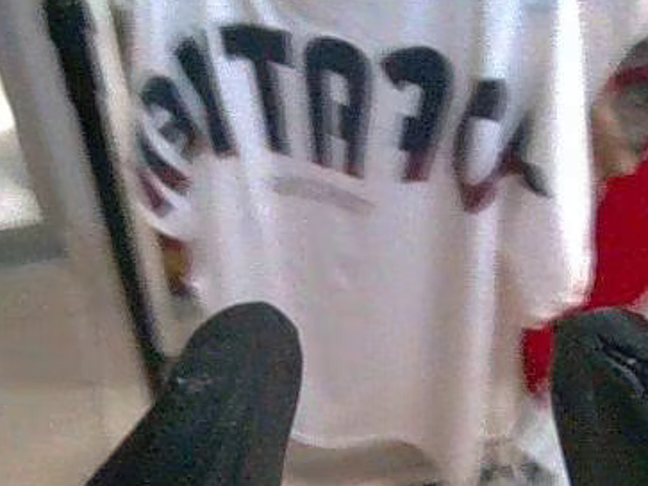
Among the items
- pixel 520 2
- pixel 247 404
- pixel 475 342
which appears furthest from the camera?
pixel 475 342

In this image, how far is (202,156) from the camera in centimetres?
62.6

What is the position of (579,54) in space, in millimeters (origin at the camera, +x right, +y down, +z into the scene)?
(159, -117, 451)

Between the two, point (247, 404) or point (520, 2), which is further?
point (520, 2)

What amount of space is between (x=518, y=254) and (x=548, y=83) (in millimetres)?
125

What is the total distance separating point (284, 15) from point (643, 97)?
0.26 metres

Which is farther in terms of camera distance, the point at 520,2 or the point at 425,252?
the point at 425,252

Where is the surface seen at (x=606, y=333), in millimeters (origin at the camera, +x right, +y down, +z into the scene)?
(34, 11, 84)

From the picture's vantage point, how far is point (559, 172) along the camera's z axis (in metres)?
0.47

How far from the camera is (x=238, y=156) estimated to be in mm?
614

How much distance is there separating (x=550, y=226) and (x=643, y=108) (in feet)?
0.32

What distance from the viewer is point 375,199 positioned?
1.891 feet

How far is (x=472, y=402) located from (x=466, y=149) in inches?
8.61

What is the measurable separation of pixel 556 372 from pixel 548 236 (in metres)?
0.42

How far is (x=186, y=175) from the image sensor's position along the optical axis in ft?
2.10

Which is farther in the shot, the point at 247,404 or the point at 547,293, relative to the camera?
the point at 547,293

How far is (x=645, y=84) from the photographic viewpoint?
0.47 m

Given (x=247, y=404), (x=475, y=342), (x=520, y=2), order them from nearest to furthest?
(x=247, y=404) < (x=520, y=2) < (x=475, y=342)

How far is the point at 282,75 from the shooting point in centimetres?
56.2

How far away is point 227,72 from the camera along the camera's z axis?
1.901ft

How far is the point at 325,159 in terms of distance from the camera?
583 mm

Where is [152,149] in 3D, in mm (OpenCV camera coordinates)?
(-146, -79, 638)

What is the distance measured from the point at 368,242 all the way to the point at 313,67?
14.7 centimetres
